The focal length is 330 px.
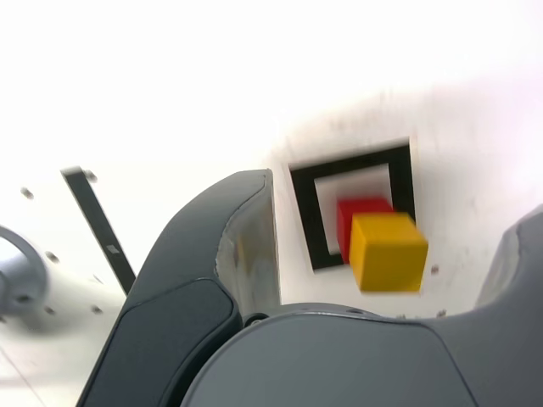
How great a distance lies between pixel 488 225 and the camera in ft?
0.943

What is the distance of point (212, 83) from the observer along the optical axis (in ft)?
0.817

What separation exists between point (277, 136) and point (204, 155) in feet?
0.201

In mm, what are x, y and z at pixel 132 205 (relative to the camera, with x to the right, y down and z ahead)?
(-120, 1, 292)

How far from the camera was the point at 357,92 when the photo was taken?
0.248 m

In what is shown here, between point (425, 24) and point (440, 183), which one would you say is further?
point (440, 183)

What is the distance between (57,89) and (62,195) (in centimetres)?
9.1

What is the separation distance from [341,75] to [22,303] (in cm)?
35.9

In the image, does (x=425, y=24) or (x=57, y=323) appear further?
(x=57, y=323)

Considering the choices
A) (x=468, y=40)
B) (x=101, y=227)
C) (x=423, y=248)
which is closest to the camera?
(x=423, y=248)

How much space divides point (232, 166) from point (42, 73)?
0.524 feet

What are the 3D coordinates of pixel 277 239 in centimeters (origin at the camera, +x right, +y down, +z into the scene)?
(0.8, 3.2, 30.3)

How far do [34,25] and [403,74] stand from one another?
0.887ft

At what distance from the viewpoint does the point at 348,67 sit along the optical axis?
9.48 inches

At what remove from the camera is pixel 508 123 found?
25.2 centimetres

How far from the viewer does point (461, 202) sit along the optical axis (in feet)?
0.917

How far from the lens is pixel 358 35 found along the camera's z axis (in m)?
0.232

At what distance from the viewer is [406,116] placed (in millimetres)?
253

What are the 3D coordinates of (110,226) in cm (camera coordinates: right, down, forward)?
(-14.5, 2.1, 30.2)

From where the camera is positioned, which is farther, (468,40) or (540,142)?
(540,142)

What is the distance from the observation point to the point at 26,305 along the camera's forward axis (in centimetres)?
32.3

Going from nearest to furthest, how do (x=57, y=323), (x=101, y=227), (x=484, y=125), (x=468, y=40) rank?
(x=468, y=40) < (x=484, y=125) < (x=101, y=227) < (x=57, y=323)

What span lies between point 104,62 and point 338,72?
0.174 m
